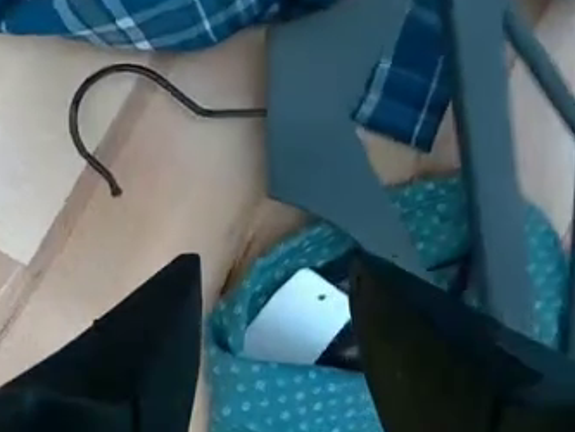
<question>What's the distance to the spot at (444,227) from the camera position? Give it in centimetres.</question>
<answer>Estimated at 26.5 cm.</answer>
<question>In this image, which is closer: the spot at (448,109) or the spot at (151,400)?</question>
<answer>The spot at (151,400) is the nearer one.</answer>
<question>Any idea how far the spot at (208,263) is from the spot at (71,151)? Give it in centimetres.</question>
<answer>Roughly 7.7 cm in a straight line.</answer>
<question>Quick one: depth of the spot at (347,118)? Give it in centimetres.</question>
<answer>Approximately 23.9 cm.</answer>
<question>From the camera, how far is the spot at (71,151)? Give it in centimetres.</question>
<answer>I'd estimate 23.0 cm.</answer>
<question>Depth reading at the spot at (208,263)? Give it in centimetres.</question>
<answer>About 25.0 cm.</answer>
